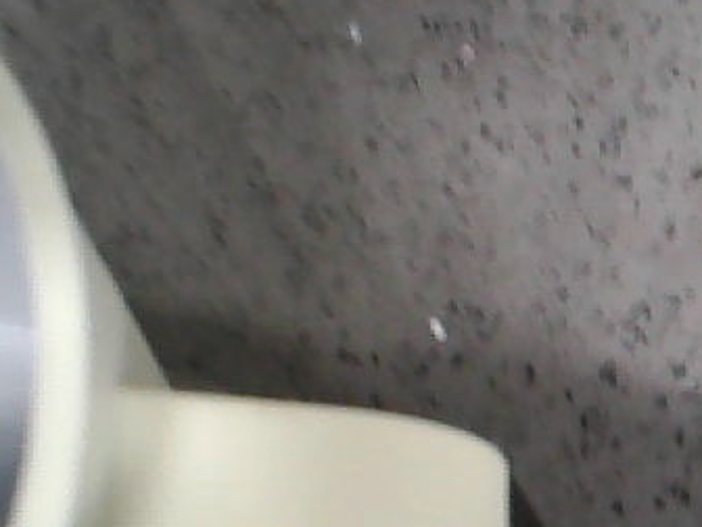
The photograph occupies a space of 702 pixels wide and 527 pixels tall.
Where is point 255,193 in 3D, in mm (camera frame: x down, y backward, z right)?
(-11, -171, -16)

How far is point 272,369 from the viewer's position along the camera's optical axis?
0.161 m

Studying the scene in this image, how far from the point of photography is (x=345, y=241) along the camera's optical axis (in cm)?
16.6

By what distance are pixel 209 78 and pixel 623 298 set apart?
0.079 metres

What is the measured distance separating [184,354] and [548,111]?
0.071m

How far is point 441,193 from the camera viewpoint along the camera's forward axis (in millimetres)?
166

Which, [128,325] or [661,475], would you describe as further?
[661,475]

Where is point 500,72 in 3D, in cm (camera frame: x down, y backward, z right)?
(-3.2, -17.1, 2.5)

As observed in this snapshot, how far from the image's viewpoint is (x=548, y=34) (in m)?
0.172

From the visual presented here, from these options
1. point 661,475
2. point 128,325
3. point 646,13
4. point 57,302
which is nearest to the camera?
point 57,302

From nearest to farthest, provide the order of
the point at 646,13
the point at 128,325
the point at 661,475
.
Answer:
1. the point at 128,325
2. the point at 661,475
3. the point at 646,13

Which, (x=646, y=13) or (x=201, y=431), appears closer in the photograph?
(x=201, y=431)

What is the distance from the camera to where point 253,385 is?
0.161 meters

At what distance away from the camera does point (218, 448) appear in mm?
80

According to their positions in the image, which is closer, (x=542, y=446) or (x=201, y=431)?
(x=201, y=431)

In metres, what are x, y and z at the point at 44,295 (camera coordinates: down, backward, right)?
(0.002, -0.080, -0.023)

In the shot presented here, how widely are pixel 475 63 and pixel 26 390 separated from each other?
8.9 centimetres

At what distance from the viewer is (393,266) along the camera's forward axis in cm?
16.3

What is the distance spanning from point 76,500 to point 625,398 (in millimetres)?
98

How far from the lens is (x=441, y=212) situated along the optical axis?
0.165m

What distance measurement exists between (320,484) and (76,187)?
0.111 meters

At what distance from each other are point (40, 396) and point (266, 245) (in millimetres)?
91

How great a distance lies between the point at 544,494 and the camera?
14.9cm
